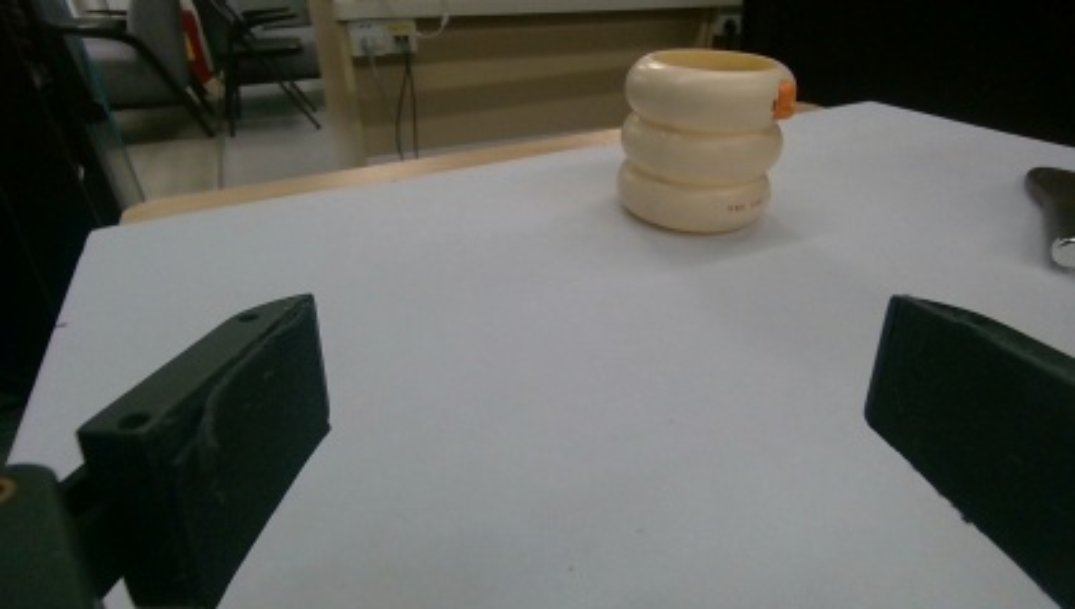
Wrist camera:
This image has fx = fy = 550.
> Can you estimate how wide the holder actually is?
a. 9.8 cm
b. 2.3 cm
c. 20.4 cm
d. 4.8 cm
a
